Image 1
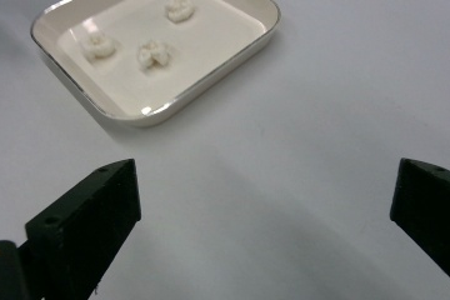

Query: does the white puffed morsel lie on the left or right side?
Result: Left
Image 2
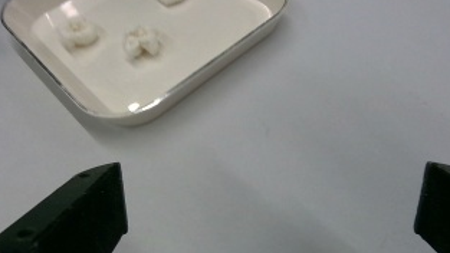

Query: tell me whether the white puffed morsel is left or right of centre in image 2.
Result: Left
